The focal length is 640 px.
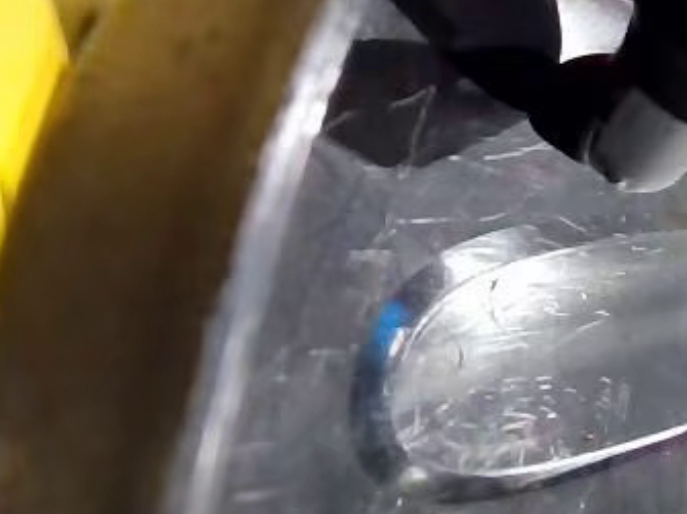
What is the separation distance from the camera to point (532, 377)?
18.0cm

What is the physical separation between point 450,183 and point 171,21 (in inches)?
3.33

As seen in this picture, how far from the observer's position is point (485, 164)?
0.477 ft

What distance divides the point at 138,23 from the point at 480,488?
14.7 cm

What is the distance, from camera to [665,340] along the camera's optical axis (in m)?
0.212

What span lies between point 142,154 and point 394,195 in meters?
0.079

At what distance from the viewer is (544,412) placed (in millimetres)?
186

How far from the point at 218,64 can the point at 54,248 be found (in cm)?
2.5

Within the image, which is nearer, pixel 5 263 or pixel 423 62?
pixel 5 263

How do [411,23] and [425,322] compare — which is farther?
[425,322]

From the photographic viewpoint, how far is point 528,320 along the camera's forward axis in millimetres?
173

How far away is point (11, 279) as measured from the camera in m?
0.073

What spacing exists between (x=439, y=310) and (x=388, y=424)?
3.0 centimetres

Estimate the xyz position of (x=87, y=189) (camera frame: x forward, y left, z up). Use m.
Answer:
(0.069, 0.026, 0.007)

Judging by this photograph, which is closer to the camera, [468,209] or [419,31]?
[419,31]

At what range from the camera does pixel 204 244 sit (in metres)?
0.058

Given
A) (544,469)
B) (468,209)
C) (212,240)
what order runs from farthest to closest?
(544,469), (468,209), (212,240)

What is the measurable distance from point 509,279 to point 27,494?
0.124 meters

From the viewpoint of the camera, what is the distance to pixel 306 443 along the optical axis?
14.3 centimetres

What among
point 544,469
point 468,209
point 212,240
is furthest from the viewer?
point 544,469

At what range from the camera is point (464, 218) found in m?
0.151

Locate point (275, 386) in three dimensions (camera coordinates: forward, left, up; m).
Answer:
(0.136, 0.013, -0.026)

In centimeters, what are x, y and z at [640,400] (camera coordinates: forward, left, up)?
(21.2, -10.2, -4.9)
